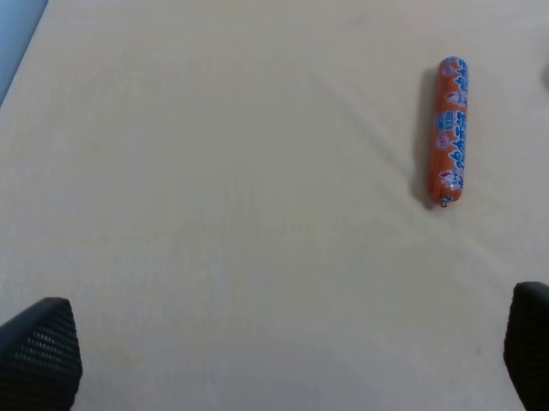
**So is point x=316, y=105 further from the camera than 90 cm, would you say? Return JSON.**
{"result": false}

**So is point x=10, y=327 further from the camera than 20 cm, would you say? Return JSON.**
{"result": false}

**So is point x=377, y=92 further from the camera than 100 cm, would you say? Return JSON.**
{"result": false}

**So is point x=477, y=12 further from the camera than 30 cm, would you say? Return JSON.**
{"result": true}

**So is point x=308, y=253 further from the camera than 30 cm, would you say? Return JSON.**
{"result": true}

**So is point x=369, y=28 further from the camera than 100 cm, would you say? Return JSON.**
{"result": false}

